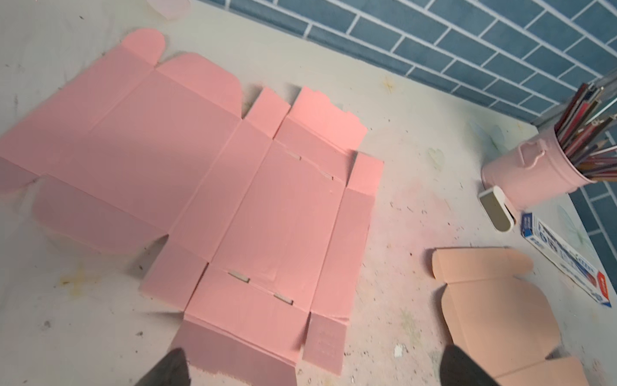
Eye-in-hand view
Between the spot at pixel (366, 160) and the spot at pixel (174, 138), the lens is nearest to the spot at pixel (174, 138).
Relative to the camera, the spot at pixel (395, 358) sits at a depth of 29.6 cm.
Judging by eye, the spot at pixel (415, 20) is 47.3 cm from the camera.
The spot at pixel (616, 321) appears at a camera distance of 50.7 cm.
